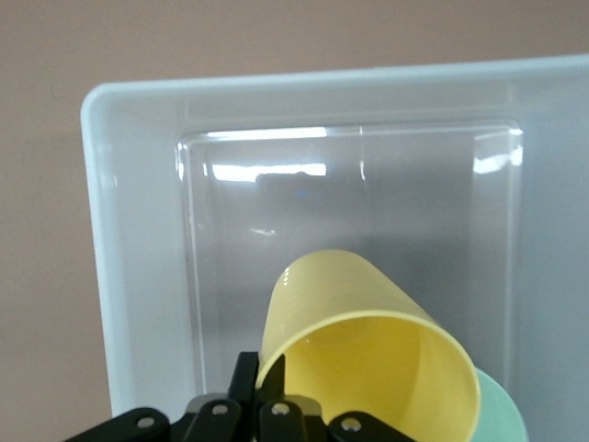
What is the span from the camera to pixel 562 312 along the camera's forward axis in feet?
0.780

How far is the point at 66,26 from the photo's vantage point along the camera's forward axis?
0.917 feet

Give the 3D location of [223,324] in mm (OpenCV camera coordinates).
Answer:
(-49, 71, 291)

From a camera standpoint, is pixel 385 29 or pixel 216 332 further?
pixel 216 332

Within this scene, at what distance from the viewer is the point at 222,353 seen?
293 mm

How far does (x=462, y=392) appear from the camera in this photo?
0.496ft

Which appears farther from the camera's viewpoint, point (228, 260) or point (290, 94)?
point (228, 260)

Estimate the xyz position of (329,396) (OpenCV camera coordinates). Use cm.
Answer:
(1.6, 8.2, 19.5)

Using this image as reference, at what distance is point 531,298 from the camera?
0.270 meters

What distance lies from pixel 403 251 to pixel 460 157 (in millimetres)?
71

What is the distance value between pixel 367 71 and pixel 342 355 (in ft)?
0.469

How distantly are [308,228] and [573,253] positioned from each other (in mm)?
151

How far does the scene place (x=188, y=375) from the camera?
289 mm

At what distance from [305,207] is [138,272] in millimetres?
114

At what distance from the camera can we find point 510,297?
0.282 metres

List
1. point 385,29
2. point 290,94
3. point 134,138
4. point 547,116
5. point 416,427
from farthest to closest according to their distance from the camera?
point 385,29 → point 547,116 → point 134,138 → point 290,94 → point 416,427

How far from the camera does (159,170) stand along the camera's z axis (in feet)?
0.848
